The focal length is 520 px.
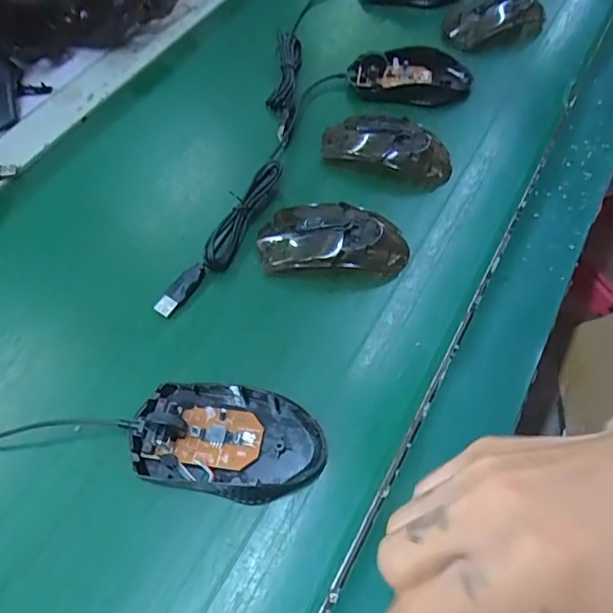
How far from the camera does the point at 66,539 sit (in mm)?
293

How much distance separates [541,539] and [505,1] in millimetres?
522

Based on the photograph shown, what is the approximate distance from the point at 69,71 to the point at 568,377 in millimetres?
792

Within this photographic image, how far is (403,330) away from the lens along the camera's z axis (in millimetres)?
360

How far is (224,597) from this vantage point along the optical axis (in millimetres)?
275

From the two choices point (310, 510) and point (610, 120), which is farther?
point (610, 120)

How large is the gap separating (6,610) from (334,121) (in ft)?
1.407

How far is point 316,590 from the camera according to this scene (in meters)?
0.279

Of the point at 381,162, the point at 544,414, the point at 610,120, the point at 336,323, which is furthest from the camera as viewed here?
the point at 544,414

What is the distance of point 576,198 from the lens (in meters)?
0.410

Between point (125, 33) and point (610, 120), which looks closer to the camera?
point (610, 120)

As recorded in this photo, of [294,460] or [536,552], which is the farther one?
[294,460]

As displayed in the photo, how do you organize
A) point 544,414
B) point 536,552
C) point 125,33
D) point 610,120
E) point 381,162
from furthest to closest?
1. point 544,414
2. point 125,33
3. point 610,120
4. point 381,162
5. point 536,552

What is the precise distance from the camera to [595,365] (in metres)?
0.800

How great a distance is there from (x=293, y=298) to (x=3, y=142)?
32.9 cm

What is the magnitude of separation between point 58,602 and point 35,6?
566mm

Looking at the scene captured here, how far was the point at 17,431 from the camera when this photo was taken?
32.6cm

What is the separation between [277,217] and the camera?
40.5 cm

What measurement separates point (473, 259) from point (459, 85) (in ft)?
0.651

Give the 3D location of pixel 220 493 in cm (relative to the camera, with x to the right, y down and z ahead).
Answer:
(-5.0, 10.8, 30.2)

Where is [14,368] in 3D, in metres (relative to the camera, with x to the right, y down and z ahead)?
(-0.200, 0.042, 0.356)

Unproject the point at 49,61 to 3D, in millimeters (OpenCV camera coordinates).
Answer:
(-271, -258, 548)

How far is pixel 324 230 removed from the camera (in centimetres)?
37.0
